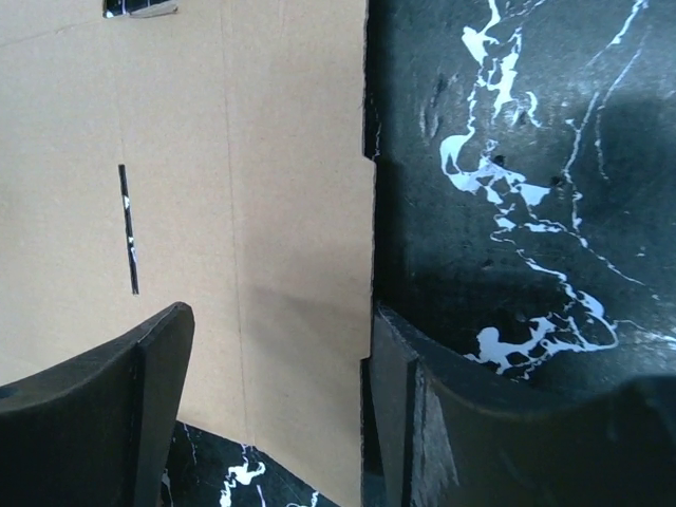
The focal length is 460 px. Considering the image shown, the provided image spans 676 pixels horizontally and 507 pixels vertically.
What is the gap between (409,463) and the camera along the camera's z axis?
91 millimetres

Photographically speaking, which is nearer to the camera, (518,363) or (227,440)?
(518,363)

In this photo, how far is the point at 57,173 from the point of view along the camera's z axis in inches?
8.56

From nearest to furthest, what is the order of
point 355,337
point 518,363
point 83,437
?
point 83,437
point 518,363
point 355,337

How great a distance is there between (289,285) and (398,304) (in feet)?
0.135

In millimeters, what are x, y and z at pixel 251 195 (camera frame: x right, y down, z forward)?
(-32, -21, 167)

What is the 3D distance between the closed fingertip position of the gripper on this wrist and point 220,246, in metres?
0.046

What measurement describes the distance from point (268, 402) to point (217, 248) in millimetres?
66

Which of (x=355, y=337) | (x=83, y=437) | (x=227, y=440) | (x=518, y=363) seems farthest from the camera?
(x=227, y=440)

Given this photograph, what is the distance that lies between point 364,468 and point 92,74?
7.83 inches

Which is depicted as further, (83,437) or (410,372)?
(410,372)

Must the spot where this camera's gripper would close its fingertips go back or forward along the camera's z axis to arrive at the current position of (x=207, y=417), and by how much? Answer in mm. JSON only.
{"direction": "forward", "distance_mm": 53}

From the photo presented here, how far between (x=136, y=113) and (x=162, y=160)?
0.023 metres

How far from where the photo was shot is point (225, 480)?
205 millimetres

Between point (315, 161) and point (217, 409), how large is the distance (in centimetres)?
11.8

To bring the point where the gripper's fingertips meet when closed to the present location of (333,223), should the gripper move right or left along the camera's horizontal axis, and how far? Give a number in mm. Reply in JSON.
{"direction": "right", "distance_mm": 19}

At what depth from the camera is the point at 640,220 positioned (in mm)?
118

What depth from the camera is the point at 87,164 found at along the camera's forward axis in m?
0.206

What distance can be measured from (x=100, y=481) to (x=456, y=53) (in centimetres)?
13.0

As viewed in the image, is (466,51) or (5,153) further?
(5,153)

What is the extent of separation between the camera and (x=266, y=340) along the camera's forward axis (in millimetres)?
177

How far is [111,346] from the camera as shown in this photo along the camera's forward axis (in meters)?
0.098

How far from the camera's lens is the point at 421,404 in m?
0.082

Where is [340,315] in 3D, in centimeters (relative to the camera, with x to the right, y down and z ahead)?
(0.1, 2.2, 16.0)

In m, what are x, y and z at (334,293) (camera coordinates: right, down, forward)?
(-0.002, 0.014, 0.160)

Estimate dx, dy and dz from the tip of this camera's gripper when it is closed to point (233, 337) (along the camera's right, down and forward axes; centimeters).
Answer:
(-2.2, 1.5, 3.6)

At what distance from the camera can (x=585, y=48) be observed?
116 mm
